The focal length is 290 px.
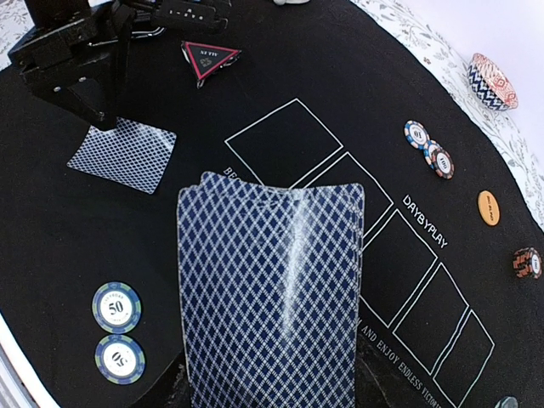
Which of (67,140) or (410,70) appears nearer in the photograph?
(67,140)

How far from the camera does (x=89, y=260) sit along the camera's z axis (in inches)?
7.50

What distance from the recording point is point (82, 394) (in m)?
0.153

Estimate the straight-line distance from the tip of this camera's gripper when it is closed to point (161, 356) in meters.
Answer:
0.137

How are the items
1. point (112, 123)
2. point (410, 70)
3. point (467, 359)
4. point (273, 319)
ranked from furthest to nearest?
point (410, 70) > point (467, 359) > point (112, 123) > point (273, 319)

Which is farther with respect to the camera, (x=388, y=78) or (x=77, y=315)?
(x=388, y=78)

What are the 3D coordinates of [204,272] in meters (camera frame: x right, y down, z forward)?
(-0.020, 0.020, 0.079)

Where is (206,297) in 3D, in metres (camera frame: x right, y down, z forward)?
(-0.019, 0.027, 0.078)

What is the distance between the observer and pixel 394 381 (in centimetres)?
6.2

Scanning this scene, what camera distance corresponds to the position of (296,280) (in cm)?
8.5

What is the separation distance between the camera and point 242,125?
262 millimetres

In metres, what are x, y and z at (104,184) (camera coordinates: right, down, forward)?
(-0.140, -0.015, 0.213)

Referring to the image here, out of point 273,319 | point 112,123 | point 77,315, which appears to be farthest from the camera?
point 112,123

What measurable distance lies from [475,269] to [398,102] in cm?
22.7

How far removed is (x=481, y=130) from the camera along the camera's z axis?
36.5cm

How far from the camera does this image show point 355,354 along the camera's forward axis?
7.7 cm

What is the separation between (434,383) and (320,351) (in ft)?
0.809

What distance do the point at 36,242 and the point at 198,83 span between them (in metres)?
0.209

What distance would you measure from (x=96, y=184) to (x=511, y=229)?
19.88 inches

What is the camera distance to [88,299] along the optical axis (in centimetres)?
18.1

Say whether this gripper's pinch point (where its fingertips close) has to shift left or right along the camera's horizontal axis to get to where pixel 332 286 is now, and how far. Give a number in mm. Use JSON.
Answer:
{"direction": "right", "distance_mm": 17}

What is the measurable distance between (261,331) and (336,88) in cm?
29.4

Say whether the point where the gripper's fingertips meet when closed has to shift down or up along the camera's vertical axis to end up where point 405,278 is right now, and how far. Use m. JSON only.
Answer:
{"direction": "down", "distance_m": 0.020}

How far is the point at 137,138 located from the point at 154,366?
18.8cm

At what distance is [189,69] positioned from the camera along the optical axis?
0.271 metres

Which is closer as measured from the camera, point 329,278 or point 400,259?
point 329,278

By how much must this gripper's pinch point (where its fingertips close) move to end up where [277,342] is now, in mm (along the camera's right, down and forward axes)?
(0, -11, -14)
